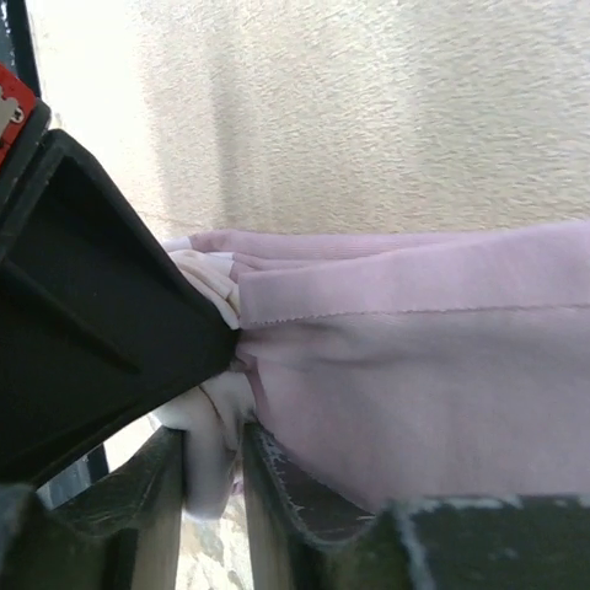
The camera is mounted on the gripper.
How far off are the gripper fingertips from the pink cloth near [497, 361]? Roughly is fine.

About 0.08m straight-line.

